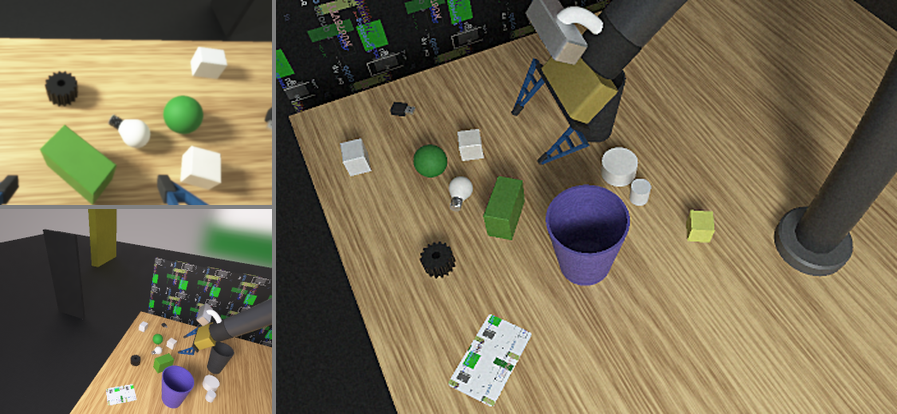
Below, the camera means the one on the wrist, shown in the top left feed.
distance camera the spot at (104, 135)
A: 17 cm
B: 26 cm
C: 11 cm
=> B
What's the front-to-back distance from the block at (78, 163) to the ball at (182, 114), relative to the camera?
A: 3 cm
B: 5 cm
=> B
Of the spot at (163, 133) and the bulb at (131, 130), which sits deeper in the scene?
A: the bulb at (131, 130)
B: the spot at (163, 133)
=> B
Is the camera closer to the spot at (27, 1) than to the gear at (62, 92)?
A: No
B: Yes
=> A
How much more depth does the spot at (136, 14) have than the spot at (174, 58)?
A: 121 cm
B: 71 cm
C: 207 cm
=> A
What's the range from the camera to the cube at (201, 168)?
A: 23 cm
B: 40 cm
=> A
